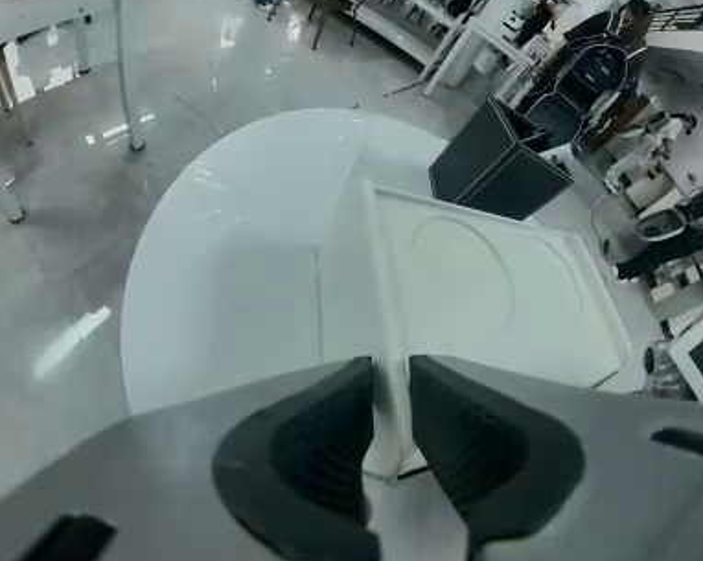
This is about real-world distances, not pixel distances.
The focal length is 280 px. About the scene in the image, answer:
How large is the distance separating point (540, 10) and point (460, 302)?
5.015m

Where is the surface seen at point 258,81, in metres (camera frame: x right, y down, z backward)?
(-0.574, -1.114, -1.325)

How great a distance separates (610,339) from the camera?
0.622 feet

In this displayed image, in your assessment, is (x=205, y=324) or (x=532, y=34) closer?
(x=205, y=324)

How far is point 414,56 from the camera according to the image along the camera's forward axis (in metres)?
2.081

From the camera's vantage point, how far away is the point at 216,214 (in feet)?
0.644

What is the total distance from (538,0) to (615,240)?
3.647 meters

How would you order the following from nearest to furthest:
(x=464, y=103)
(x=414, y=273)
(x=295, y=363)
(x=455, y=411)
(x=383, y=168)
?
(x=455, y=411) → (x=414, y=273) → (x=295, y=363) → (x=383, y=168) → (x=464, y=103)

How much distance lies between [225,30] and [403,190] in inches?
86.81

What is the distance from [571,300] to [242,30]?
243.3 cm

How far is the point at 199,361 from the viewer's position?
160 millimetres

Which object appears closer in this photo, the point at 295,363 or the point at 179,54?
the point at 295,363

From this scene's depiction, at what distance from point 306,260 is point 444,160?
0.197 m

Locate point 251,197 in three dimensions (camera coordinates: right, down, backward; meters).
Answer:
(-0.082, -0.064, -0.214)

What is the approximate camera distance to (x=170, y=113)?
104.5 centimetres

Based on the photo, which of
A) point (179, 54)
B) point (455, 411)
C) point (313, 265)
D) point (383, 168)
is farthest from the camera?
point (179, 54)

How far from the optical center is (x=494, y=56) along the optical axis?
7.155 ft

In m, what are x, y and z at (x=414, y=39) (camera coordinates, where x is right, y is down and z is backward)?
(0.609, -2.486, -2.159)

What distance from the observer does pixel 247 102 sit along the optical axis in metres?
1.240

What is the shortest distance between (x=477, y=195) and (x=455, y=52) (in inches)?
92.36

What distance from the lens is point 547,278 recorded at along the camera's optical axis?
190mm

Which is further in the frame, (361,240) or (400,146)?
(400,146)

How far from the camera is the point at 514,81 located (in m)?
1.639
